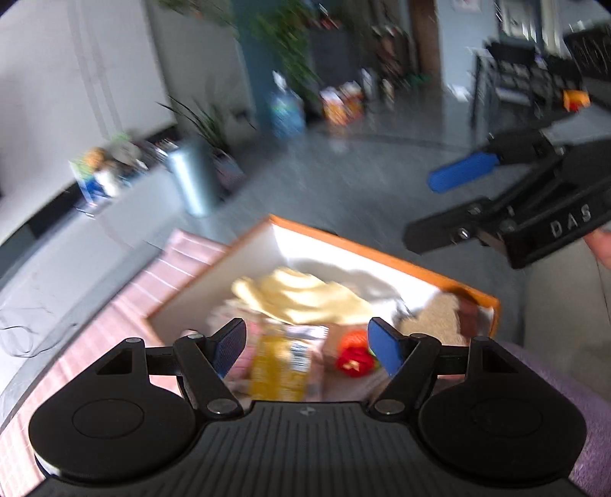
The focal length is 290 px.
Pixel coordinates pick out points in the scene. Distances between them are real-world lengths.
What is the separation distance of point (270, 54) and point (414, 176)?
1.694 m

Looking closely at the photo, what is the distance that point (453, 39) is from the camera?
2626mm

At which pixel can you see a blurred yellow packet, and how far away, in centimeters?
[276, 361], 20.3 centimeters

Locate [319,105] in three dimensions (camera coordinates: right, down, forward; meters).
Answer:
(0.118, -1.375, 2.368)

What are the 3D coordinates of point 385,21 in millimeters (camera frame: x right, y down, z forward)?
(1253, -3708, 3270)

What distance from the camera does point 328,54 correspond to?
218.6 cm

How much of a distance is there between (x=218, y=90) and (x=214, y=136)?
0.455 m

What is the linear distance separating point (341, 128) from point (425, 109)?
3.599 feet

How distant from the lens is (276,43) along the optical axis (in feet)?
6.383

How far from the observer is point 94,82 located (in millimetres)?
1035

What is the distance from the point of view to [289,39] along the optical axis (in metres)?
1.923

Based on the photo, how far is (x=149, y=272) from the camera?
47.3cm

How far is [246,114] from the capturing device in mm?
2077

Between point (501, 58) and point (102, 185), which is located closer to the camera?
point (102, 185)

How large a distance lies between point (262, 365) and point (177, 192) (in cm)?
155.8

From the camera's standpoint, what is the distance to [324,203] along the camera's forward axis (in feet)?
4.512

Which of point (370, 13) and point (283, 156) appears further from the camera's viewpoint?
point (370, 13)

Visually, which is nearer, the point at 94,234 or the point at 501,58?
the point at 94,234
